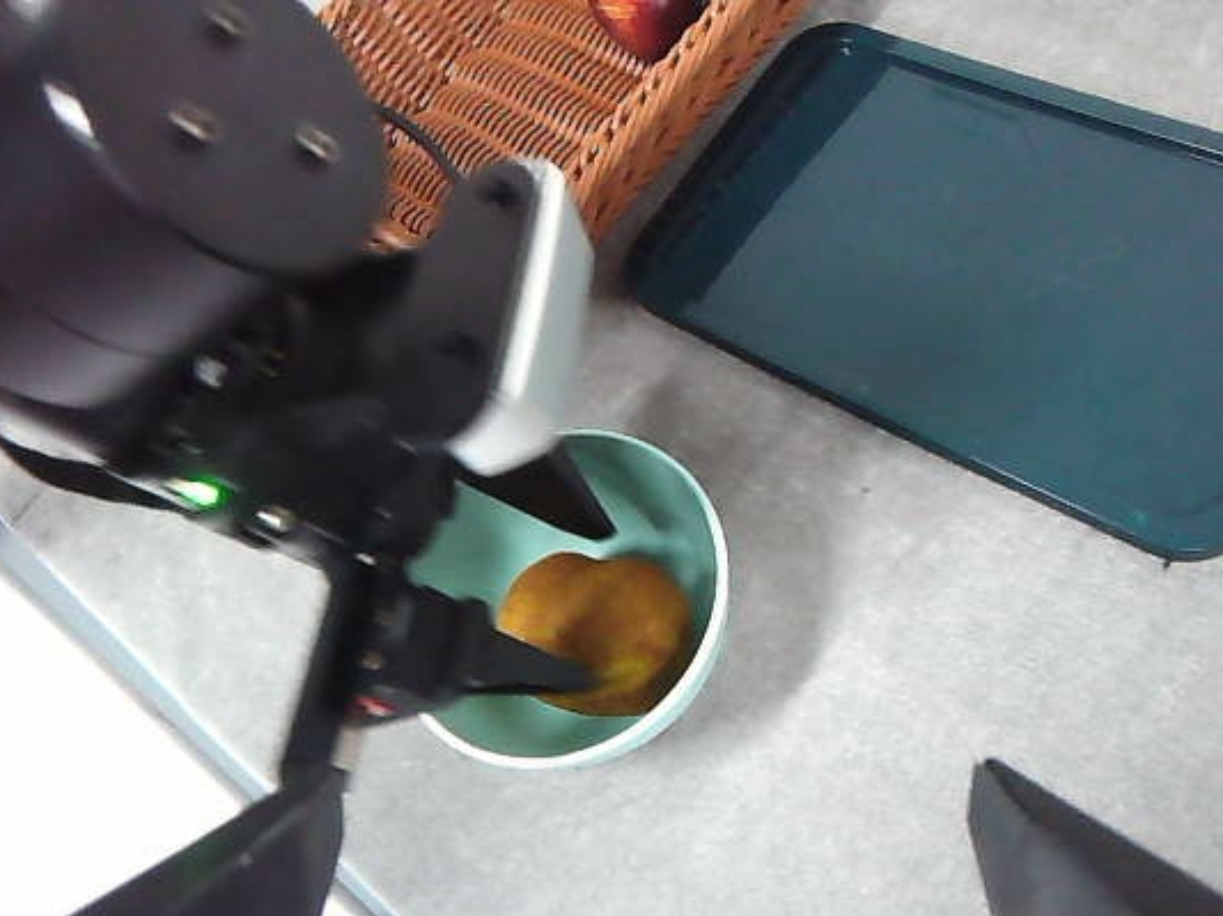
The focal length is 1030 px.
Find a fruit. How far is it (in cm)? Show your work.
Pixel: (593, 627)
Edge pixels: (594, 559), (594, 715)
Size in pixels = 715 - 559 = 156 px
Physical size ≈ 5.3 cm
Depth = focal length * physical size / size in pixels = 1030 * 5.3 / 156 = 35.0 cm
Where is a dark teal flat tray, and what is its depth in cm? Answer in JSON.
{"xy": [1006, 276], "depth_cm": 40.1}
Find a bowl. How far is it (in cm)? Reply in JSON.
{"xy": [684, 540], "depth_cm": 37.0}
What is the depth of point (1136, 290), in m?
0.383
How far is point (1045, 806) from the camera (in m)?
0.106
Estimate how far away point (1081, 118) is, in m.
0.417
